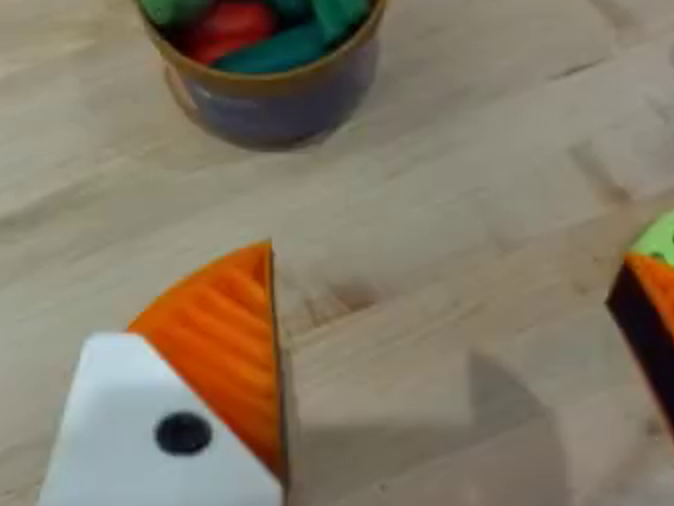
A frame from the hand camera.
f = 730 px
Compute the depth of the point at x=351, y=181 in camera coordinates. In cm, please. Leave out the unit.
44.7
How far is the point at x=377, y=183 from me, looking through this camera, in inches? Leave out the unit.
17.7
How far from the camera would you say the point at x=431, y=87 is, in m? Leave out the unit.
0.454
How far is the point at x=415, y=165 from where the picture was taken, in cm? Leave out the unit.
45.2
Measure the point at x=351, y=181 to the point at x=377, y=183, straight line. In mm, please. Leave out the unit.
16
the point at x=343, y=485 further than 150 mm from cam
yep
